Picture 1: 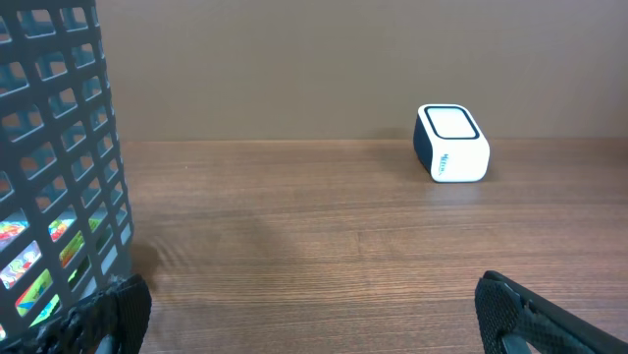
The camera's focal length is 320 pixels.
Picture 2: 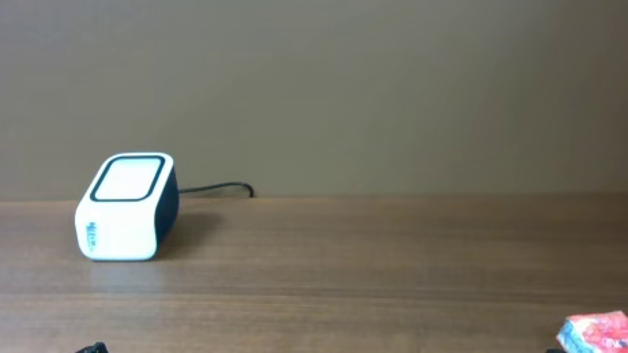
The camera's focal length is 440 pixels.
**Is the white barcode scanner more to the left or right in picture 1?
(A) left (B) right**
(B)

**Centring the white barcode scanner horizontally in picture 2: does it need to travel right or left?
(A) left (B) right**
(B)

